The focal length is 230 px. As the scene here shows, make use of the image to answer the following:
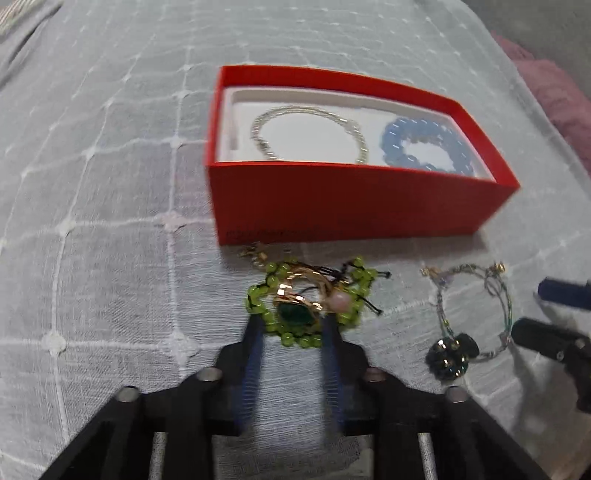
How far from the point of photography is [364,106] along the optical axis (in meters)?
0.15

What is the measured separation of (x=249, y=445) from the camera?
0.09 meters

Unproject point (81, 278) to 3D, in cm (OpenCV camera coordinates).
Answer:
(-11.0, 1.6, 10.4)

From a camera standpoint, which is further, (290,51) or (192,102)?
(290,51)

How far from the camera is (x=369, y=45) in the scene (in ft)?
1.07

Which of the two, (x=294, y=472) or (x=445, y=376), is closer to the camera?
(x=294, y=472)

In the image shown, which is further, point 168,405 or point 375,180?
point 375,180

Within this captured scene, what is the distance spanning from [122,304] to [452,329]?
0.560 ft

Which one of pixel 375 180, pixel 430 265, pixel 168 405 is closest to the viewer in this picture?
pixel 168 405

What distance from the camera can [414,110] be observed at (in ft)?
0.50

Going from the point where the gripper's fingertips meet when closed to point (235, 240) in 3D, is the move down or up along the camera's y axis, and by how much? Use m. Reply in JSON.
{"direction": "up", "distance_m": 0.038}

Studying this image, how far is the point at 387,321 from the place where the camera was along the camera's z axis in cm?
12.2

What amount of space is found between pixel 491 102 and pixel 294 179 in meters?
0.46

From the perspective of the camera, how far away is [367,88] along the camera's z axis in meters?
0.15

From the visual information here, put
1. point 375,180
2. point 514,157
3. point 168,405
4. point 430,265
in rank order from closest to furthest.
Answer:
1. point 168,405
2. point 375,180
3. point 430,265
4. point 514,157

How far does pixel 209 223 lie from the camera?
5.27 inches

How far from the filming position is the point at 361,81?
0.14 metres

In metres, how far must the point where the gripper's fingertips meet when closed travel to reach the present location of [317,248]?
0.04

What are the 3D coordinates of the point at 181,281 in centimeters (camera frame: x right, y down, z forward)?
(-5.3, 1.6, 11.6)

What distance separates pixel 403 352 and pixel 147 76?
1.024 feet

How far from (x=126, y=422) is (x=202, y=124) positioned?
0.599 ft

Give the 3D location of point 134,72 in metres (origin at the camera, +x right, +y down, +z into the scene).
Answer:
(-0.173, -0.188, 0.201)

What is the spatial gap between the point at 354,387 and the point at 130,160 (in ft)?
0.58

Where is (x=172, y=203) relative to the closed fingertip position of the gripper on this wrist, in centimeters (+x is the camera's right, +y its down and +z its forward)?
(-6.7, -5.9, 0.4)

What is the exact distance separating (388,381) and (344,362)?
1.7cm

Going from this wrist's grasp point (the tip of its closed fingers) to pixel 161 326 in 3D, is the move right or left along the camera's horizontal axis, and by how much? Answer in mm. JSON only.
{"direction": "left", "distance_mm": 59}

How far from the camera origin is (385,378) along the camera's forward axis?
0.07 meters
